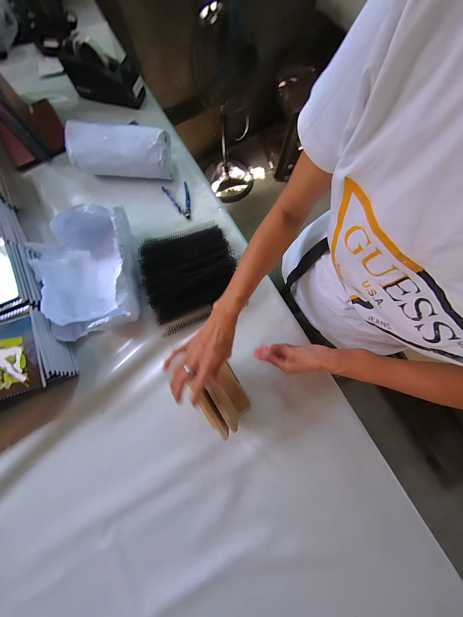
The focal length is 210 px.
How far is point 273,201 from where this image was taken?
162.3 cm

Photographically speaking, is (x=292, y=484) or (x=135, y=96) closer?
(x=135, y=96)

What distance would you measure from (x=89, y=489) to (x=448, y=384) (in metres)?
0.69

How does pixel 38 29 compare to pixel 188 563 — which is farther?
pixel 38 29

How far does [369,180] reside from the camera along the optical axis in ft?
0.63

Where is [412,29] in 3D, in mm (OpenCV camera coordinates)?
(112, -173, 127)

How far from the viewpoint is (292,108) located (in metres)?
1.23

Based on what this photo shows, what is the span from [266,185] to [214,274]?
150.9cm

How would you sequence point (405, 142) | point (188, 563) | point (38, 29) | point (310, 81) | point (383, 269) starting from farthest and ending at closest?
point (310, 81) > point (38, 29) > point (188, 563) > point (383, 269) > point (405, 142)

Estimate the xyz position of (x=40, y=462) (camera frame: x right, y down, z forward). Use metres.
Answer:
(-0.405, 0.325, 0.433)

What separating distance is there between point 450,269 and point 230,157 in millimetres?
1889

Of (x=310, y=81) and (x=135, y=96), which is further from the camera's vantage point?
(x=310, y=81)

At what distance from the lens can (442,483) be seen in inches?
45.03

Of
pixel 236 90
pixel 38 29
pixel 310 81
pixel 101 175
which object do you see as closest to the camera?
pixel 101 175

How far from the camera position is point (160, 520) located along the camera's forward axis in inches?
16.70

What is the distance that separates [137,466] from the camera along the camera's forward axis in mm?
444

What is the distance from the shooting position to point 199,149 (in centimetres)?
156.3

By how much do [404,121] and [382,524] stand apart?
3.694 feet

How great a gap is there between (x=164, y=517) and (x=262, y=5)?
5.707 feet

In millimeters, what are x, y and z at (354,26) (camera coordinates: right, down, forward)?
(101, -230, 167)

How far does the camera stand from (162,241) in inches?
21.77

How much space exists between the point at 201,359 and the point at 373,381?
290 mm

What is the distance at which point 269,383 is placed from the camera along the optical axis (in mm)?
483
